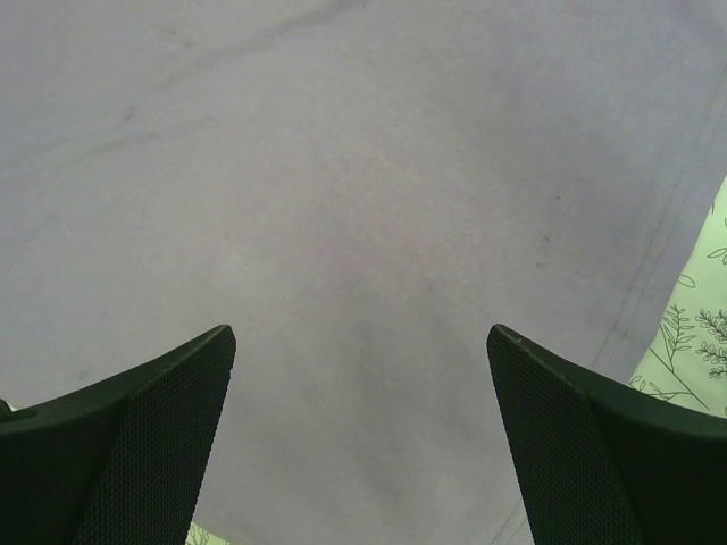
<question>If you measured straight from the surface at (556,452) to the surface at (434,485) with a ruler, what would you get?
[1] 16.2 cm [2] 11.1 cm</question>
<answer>1</answer>
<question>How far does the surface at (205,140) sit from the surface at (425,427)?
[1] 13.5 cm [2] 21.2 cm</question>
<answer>2</answer>
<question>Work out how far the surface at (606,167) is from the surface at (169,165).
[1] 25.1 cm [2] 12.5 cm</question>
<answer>1</answer>
